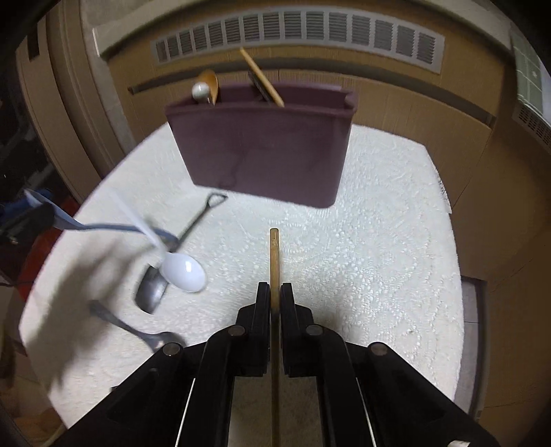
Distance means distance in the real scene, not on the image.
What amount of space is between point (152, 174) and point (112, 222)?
3.86 inches

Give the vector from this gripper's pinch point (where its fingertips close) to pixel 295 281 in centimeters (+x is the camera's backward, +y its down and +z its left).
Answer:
(-3.9, 0.2, -1.6)

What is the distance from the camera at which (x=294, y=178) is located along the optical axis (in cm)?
19.4

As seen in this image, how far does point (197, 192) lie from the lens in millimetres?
243

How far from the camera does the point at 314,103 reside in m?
0.192

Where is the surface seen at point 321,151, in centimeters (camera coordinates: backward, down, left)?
(-16.0, -6.7, -3.8)

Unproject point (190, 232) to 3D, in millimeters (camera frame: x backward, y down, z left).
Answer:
(-206, -1, 86)

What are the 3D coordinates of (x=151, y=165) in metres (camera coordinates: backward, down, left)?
(-0.295, -0.112, 0.204)

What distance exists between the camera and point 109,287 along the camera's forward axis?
0.554ft

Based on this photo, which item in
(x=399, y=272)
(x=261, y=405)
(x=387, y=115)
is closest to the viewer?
(x=261, y=405)

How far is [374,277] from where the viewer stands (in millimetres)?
163

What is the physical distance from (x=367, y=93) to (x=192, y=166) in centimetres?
31.7

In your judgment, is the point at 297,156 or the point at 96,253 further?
the point at 96,253

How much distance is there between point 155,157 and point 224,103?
177 mm

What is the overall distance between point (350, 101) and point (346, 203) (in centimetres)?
10.7

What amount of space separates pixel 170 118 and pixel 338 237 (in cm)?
20.4

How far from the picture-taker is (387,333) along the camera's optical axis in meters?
0.133

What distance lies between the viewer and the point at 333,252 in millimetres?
182

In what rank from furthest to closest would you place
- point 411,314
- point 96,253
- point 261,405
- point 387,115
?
point 387,115
point 96,253
point 411,314
point 261,405

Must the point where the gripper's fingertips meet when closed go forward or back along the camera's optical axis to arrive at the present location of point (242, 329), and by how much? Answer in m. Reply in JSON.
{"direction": "back", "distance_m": 0.050}

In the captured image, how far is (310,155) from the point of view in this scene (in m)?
0.167

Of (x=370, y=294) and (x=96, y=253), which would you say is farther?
(x=96, y=253)

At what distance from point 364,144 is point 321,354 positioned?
1.033ft

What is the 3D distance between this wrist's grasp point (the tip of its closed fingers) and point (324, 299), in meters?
0.049

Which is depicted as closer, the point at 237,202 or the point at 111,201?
the point at 237,202

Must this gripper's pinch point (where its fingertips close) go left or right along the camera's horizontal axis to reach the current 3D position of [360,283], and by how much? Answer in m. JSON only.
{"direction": "right", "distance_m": 0.070}

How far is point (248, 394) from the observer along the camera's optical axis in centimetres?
11.5
